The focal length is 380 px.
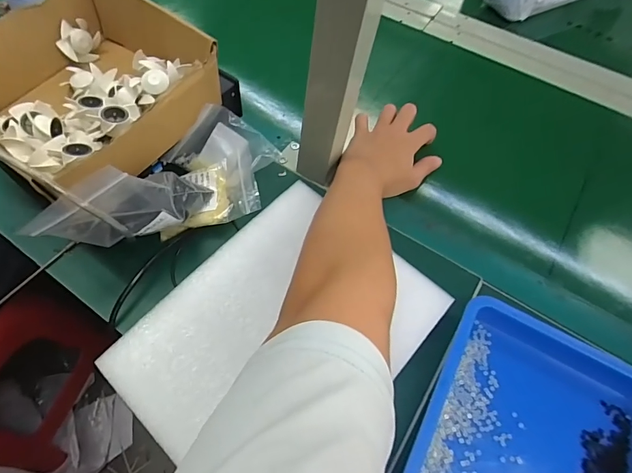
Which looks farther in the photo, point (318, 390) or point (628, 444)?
point (628, 444)

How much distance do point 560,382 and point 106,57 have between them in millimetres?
576

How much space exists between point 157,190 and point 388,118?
0.953 ft

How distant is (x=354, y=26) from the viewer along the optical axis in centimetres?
27.5

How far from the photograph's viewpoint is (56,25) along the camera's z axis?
0.380 metres

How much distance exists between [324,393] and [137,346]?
0.224 meters

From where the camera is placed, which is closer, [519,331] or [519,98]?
[519,331]

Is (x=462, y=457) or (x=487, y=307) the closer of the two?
(x=462, y=457)

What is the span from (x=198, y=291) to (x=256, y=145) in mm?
164

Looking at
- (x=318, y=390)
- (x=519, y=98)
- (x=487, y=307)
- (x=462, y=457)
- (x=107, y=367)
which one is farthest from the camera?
(x=519, y=98)

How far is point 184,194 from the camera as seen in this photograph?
14.30 inches

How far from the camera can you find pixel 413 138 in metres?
0.462

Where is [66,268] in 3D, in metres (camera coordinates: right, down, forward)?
(-0.260, 0.033, 0.371)

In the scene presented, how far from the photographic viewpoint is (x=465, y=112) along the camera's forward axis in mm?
684

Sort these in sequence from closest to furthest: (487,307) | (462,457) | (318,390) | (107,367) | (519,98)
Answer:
(318,390), (107,367), (462,457), (487,307), (519,98)

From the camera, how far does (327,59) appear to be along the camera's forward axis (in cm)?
30.7

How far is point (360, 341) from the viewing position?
0.596 ft

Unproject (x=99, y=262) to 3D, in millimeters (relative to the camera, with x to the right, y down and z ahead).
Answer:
(-226, 27, 375)

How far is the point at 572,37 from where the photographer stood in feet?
2.260

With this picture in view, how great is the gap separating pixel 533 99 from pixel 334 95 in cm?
37.2

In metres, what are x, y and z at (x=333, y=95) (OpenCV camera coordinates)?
(0.012, -0.121, 0.331)

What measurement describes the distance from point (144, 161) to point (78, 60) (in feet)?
0.571

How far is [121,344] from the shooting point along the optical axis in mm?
311
